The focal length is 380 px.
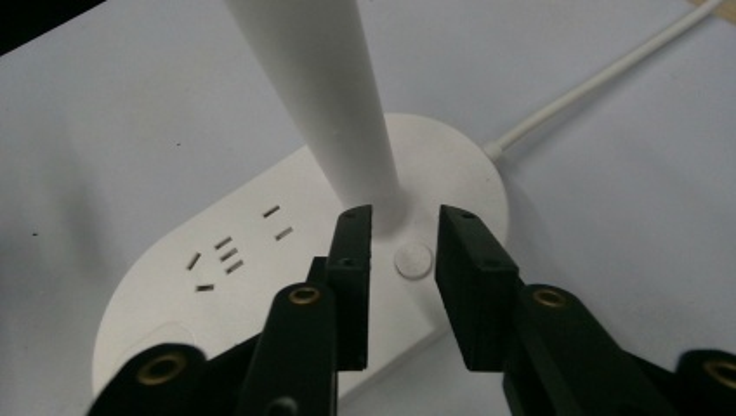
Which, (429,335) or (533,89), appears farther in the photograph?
(533,89)

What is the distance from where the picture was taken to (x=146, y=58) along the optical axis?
0.902 ft

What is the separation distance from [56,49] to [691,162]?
42.9 centimetres

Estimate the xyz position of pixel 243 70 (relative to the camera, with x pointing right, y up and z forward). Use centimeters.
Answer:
(-8.2, 9.2, 25.0)

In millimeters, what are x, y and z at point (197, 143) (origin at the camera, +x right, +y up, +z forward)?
(-104, 40, 231)

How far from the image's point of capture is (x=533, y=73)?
0.207 metres

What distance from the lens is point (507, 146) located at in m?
0.185

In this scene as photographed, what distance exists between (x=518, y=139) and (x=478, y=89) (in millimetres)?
41

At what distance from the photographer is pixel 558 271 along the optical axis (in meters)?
0.161

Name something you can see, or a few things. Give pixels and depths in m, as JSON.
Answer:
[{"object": "stem", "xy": [322, 87], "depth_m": 0.077}, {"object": "small round button", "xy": [414, 259], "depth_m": 0.141}]

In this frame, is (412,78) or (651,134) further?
(412,78)

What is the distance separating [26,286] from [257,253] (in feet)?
0.508

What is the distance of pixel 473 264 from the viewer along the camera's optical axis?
0.247 feet

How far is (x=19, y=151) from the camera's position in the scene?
0.839 ft

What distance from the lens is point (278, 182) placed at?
170 mm

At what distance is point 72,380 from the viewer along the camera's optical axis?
181 mm

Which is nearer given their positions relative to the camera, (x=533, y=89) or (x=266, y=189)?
(x=266, y=189)

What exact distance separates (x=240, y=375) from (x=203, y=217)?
12.0 cm
